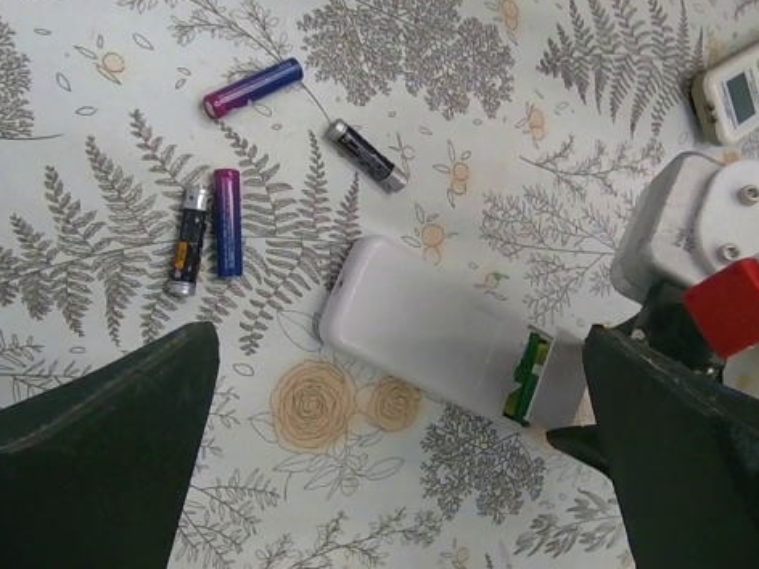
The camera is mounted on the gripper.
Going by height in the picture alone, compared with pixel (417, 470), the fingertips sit higher.
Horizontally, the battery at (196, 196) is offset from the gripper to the left.
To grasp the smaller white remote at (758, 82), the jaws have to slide right.
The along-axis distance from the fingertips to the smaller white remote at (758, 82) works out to 281 mm.
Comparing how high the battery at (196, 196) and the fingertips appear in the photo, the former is higher.
